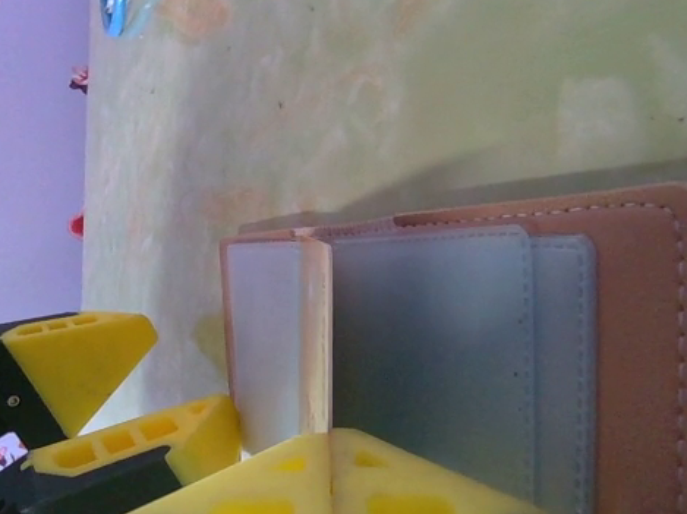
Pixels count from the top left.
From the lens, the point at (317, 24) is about 15.8 cm away.
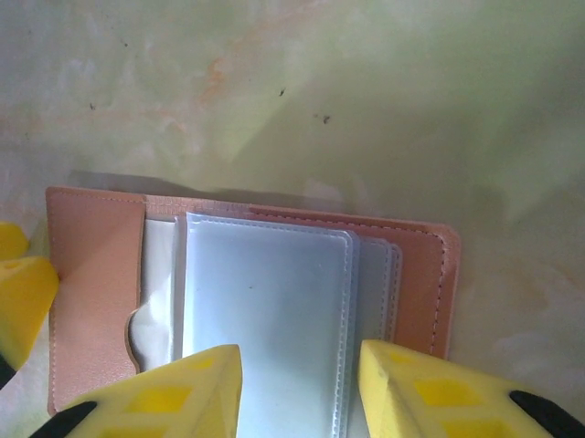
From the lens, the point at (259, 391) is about 10.8 cm away.
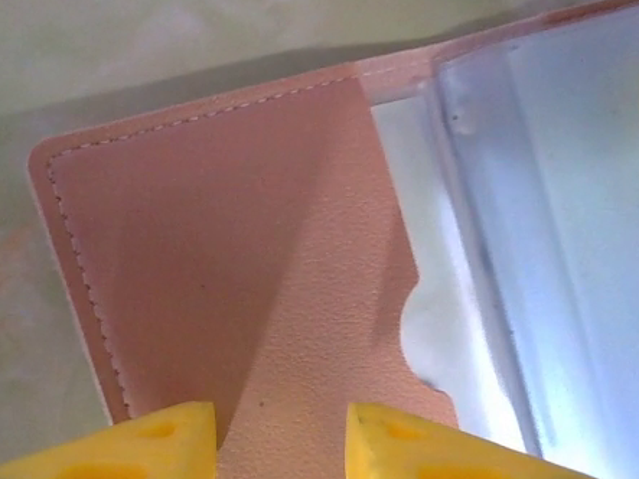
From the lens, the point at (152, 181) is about 9.3 cm away.
